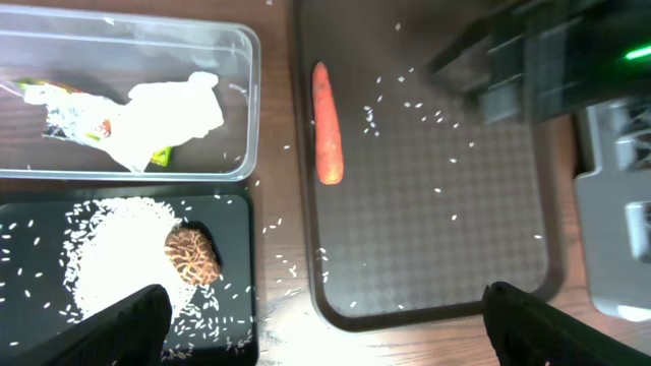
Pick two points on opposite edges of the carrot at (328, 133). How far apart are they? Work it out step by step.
Real size: about 13.3 cm
Opposite edges: (325, 66), (331, 184)
Size in pixels = sqrt((331 - 325)^2 + (184 - 66)^2) = 118 px
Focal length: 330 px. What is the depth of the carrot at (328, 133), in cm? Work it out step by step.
Depth = focal length * real size / size in pixels = 330 * 13.3 / 118 = 37.2 cm
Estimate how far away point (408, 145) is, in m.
0.381
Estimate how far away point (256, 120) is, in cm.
27.5
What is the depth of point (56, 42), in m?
0.297
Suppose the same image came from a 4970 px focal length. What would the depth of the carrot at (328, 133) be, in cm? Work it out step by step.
Depth = focal length * real size / size in pixels = 4970 * 13.3 / 118 = 560.2 cm
